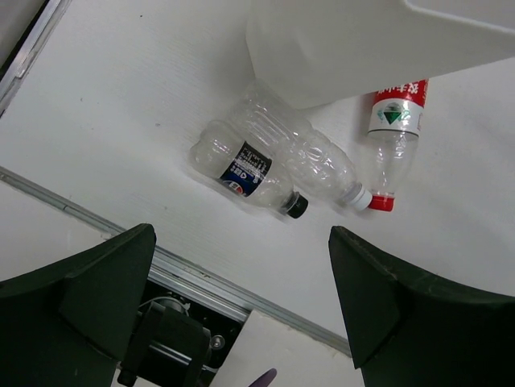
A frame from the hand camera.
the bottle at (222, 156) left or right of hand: Left.
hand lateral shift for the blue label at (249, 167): Right 0.1 inches.
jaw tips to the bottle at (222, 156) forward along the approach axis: 6.9 inches.
